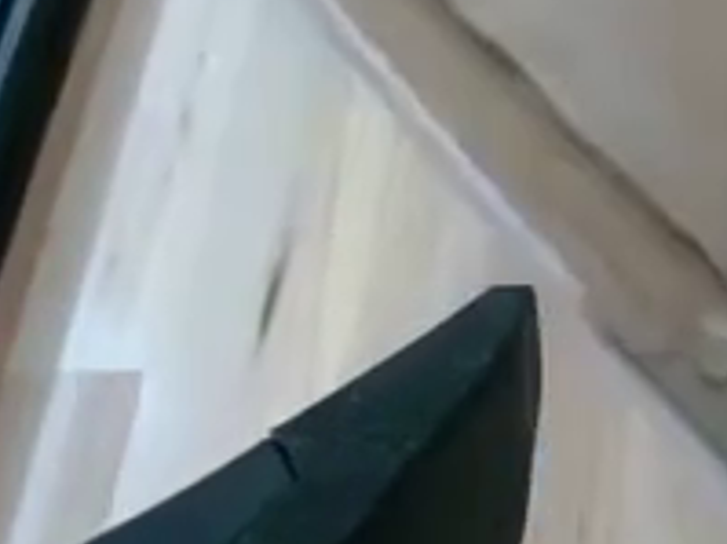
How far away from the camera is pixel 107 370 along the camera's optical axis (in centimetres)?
28.8

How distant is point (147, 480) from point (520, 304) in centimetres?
18.8

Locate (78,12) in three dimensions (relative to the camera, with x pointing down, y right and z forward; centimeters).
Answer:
(-7.0, -7.3, 33.9)

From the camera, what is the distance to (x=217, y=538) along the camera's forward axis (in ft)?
0.220

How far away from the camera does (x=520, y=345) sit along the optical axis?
0.094m

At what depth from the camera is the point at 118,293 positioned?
29.4cm

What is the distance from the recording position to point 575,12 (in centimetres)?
14.5

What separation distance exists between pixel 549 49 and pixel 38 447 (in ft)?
0.602

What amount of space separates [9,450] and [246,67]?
101 millimetres

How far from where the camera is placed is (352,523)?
67 millimetres

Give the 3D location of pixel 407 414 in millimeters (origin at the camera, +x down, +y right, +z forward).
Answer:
(9, 3, 80)

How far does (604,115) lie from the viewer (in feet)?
0.450

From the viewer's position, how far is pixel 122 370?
28.7 cm

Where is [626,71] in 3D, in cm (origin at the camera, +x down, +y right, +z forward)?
(-2.4, 3.1, 13.9)

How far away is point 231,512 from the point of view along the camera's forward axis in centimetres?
7.0
